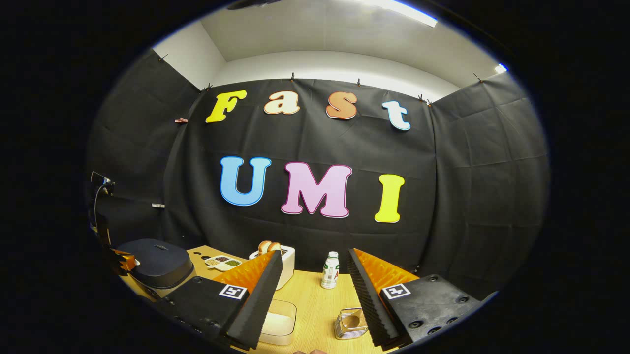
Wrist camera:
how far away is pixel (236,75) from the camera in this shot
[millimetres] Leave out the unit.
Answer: 1071
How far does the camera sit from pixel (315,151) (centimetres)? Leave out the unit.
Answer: 91.3
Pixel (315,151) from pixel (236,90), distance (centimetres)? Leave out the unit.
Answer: 92.9
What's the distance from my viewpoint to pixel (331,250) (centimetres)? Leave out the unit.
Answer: 81.6
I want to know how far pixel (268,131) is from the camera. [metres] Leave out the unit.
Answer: 0.935
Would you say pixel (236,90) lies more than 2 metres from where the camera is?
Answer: No.
